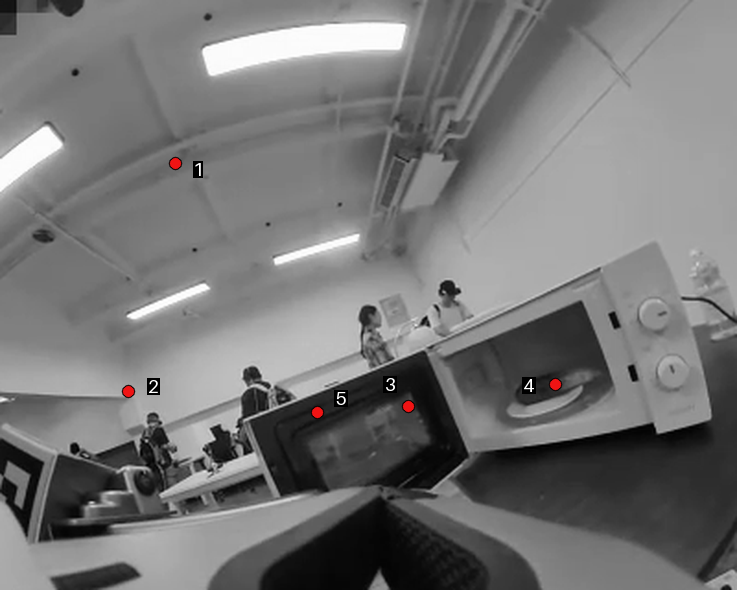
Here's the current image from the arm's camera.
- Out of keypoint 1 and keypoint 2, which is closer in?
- keypoint 1
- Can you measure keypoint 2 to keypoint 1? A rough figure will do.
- roughly 3.6 metres
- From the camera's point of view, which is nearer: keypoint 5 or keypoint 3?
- keypoint 5
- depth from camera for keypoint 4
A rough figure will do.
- roughly 0.4 metres
